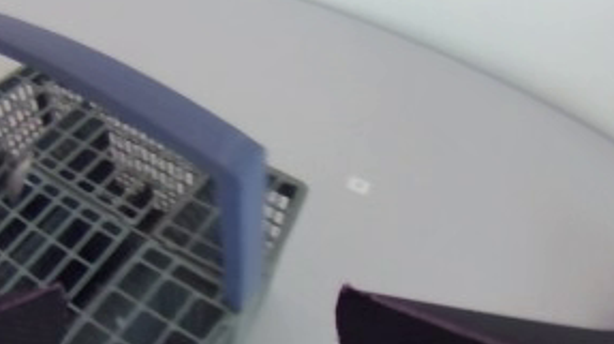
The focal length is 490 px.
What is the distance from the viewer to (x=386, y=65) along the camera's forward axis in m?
0.560

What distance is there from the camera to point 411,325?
0.079 metres

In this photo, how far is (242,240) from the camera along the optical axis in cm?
17.3

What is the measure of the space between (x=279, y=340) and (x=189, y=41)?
0.354m

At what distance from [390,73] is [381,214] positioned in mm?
202

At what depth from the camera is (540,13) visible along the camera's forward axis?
1.720ft

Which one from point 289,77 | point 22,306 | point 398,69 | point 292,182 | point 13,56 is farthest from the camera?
point 398,69

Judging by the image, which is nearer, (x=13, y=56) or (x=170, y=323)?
(x=13, y=56)

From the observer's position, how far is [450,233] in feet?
1.367

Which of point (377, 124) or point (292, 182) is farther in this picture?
point (377, 124)

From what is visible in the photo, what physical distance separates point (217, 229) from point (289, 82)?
0.298 m

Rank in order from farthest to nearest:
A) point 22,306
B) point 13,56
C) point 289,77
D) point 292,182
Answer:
point 289,77
point 292,182
point 13,56
point 22,306

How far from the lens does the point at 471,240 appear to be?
0.415m

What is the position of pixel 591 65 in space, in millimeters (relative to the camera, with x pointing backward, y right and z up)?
(-533, 369, 131)

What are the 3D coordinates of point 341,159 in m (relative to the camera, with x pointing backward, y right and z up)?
(-0.449, 0.032, 0.012)

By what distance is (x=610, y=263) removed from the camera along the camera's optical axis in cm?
42.9

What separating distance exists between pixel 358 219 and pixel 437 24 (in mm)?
321

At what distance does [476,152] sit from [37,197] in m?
0.415

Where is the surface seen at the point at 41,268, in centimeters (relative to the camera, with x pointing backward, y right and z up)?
(-20.6, -12.6, -4.7)

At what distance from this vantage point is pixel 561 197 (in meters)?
0.474

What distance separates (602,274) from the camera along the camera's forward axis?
419 millimetres

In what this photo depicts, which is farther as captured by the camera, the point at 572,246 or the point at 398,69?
the point at 398,69

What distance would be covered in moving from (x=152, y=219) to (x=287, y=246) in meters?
0.160
